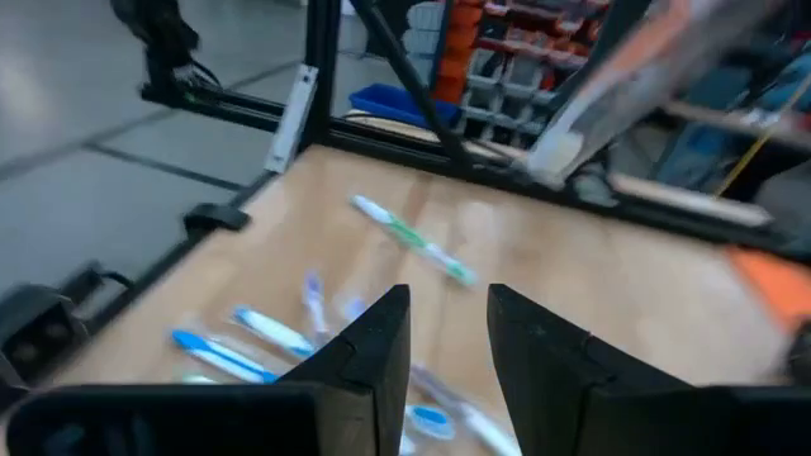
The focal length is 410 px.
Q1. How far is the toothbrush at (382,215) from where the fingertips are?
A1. 357 millimeters

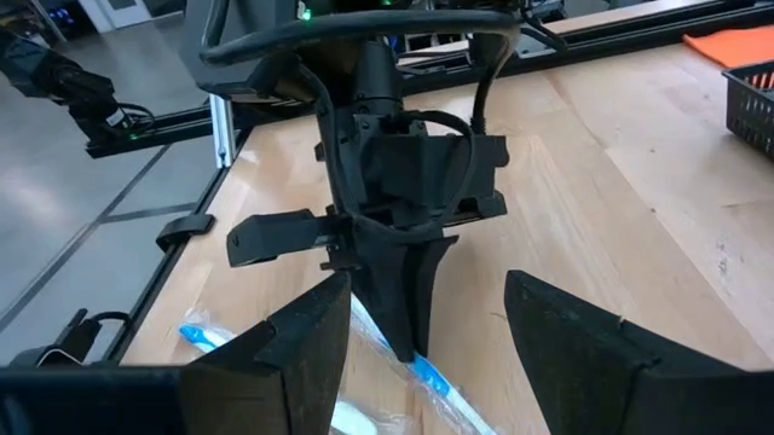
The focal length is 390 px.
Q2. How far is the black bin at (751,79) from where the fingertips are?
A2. 395 millimeters

